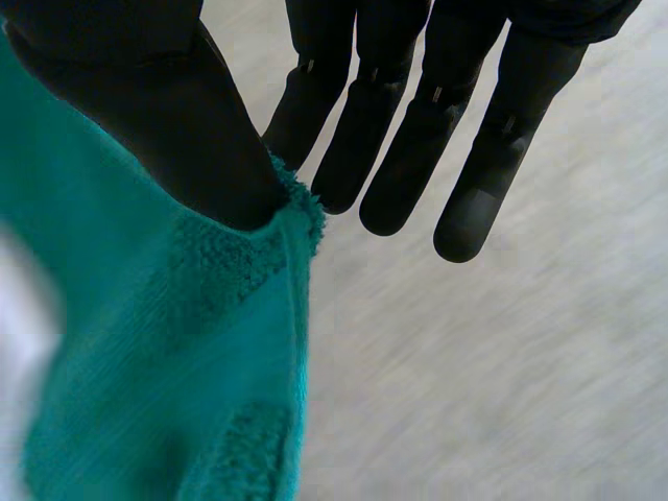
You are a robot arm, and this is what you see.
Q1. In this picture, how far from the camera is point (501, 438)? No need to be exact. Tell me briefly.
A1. Its depth is about 0.50 metres.

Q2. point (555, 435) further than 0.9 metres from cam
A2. no

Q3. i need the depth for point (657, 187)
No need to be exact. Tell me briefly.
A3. 0.51 metres.

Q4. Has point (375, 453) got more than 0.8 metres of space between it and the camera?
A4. no

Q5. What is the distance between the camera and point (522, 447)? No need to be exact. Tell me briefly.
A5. Somewhere near 0.49 metres.

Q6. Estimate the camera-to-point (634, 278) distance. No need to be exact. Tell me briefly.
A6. About 0.50 metres from the camera.

